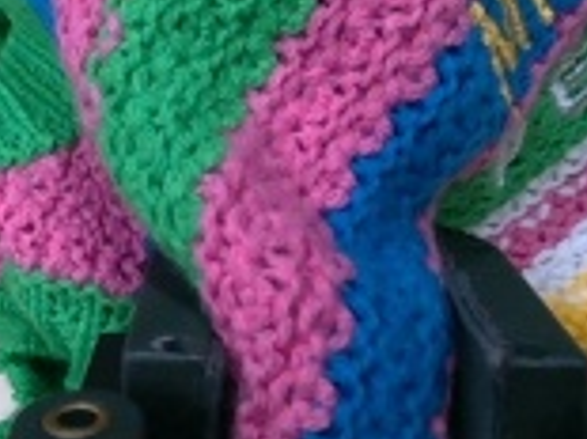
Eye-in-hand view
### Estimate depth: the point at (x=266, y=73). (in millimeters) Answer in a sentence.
From where the picture was taken, the point at (x=266, y=73) is about 77mm away.

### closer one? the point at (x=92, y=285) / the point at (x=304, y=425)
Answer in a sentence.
Between the point at (x=92, y=285) and the point at (x=304, y=425), the one that comes first in depth is the point at (x=304, y=425).

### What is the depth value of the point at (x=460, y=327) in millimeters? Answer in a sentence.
The point at (x=460, y=327) has a depth from the camera of 78mm.

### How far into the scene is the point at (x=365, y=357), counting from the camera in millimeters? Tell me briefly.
The point at (x=365, y=357) sits 73mm from the camera.

